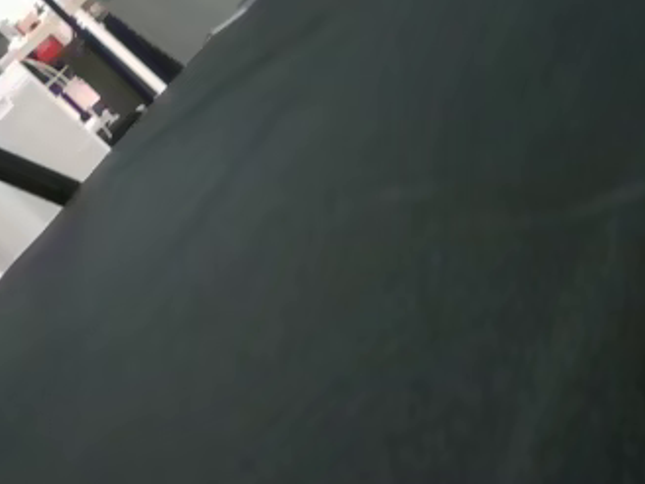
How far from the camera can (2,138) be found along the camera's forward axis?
2518mm

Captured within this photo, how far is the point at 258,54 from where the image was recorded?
23.82 inches

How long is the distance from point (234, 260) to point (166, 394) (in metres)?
0.060

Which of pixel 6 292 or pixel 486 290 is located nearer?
pixel 486 290

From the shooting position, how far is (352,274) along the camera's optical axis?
0.275 metres

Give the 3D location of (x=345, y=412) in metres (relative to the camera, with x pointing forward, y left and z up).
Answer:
(0.225, -0.004, -0.032)

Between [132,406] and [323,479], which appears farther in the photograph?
[132,406]

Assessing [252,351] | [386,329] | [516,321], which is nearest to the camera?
[516,321]

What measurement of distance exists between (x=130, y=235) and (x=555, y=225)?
301mm

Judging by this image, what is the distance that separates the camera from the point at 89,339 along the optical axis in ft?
1.351

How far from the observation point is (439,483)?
18.3cm

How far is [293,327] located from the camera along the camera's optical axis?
278 mm

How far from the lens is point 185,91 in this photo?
0.693 meters

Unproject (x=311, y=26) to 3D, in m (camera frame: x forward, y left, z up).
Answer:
(0.556, 0.005, 0.100)

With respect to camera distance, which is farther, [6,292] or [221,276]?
[6,292]

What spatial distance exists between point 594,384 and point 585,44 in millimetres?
127

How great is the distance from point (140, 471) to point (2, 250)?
8.786 ft

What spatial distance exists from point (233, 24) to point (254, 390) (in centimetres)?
53.3

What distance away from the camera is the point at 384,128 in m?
0.345

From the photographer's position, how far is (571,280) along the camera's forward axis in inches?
7.84

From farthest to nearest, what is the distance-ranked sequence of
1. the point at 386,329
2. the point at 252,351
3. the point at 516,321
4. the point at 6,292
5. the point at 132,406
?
the point at 6,292 > the point at 132,406 > the point at 252,351 > the point at 386,329 > the point at 516,321

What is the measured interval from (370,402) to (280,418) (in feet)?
0.103

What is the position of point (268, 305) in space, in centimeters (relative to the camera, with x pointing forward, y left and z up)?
(30.2, 1.4, -1.6)
